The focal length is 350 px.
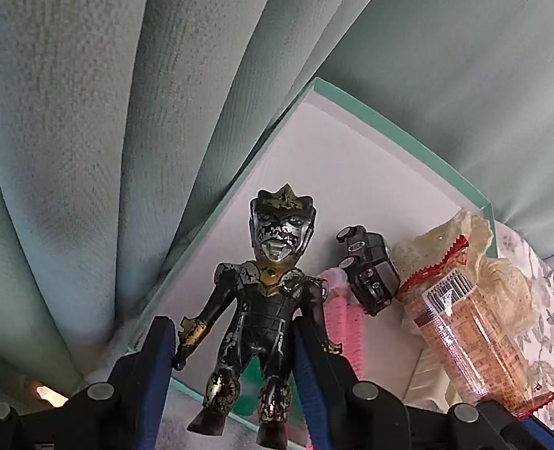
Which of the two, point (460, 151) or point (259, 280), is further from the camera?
point (460, 151)

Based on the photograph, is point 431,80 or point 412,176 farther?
point 412,176

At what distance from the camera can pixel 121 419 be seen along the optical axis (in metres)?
0.07

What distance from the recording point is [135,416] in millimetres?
66

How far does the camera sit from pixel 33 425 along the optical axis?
2.20 inches

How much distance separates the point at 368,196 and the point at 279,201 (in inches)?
8.65

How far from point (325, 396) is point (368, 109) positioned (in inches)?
13.35

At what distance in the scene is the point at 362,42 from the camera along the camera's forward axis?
0.31m

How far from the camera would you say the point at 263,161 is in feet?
0.98

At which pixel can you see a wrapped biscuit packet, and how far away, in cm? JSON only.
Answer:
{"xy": [469, 335], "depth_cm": 16.4}

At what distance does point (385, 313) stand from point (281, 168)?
0.489ft

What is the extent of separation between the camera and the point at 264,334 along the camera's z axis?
11.2cm

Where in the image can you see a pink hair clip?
[349, 329]

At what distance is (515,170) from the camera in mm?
335

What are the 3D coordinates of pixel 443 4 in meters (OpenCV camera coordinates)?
(0.161, -0.202, 0.249)

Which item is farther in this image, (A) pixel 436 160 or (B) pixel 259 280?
(A) pixel 436 160

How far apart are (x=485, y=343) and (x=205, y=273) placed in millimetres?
176

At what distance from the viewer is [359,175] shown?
34.1 centimetres

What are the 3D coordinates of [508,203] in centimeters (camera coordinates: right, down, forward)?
(29.2, -2.9, 36.7)

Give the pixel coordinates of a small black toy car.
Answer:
[369,273]
